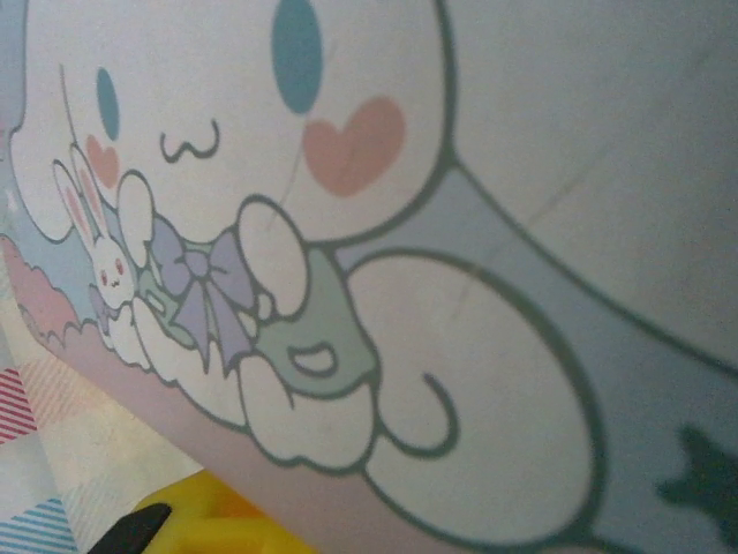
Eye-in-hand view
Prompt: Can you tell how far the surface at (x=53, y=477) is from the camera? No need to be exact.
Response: about 23 inches

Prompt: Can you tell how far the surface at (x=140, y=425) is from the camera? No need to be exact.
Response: about 11 inches

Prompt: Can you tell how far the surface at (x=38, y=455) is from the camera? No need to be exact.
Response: about 23 inches

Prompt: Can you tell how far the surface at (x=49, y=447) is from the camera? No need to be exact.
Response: about 20 inches

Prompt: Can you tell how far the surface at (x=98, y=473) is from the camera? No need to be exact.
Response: about 16 inches

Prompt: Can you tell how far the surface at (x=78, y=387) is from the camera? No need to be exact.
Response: about 15 inches

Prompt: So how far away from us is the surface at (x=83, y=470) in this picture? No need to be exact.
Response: about 17 inches

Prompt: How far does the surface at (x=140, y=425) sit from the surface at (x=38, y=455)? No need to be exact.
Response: about 16 inches

